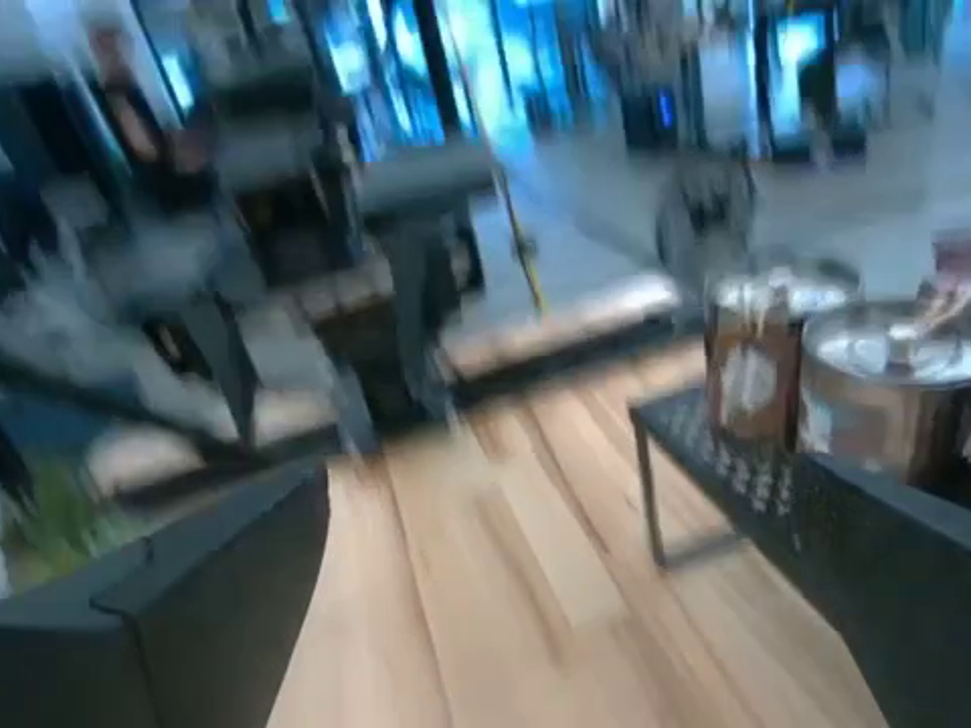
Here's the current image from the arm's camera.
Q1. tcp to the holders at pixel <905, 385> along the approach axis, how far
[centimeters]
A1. roughly 12.8 centimeters

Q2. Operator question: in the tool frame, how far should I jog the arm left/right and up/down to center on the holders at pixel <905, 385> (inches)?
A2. right: 5.4 inches, down: 1.4 inches

